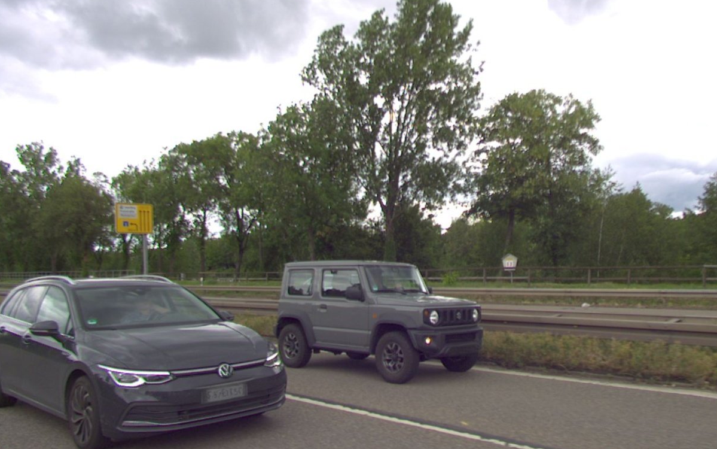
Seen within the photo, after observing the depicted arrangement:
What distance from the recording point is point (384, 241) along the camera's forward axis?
160ft

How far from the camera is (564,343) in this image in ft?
28.5

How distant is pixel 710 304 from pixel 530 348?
53.7 ft

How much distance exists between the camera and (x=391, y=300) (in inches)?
377

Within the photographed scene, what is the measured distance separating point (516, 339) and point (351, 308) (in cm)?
295

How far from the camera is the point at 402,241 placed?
4940cm

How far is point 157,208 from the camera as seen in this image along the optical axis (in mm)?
58976

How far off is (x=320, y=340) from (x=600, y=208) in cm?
2706

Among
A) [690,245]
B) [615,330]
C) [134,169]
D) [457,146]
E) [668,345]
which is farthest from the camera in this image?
[134,169]

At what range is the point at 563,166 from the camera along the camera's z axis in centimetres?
3376

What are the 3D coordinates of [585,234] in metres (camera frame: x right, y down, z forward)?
(12.82, 0.56, 32.53)

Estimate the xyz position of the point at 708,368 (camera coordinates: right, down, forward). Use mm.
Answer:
(4550, 1810, 7246)

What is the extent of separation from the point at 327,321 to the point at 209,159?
4722 cm

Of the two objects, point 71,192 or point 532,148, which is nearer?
point 532,148

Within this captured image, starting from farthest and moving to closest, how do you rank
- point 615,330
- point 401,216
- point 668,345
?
point 401,216
point 615,330
point 668,345

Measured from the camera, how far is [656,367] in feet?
25.1

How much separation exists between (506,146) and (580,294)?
391 inches

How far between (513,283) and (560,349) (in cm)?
2531

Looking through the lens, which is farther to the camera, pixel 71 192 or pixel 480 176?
pixel 71 192

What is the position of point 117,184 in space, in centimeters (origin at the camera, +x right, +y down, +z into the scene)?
(-2822, -450, 7441)

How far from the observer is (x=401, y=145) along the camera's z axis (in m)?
43.6

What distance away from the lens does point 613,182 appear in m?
36.2
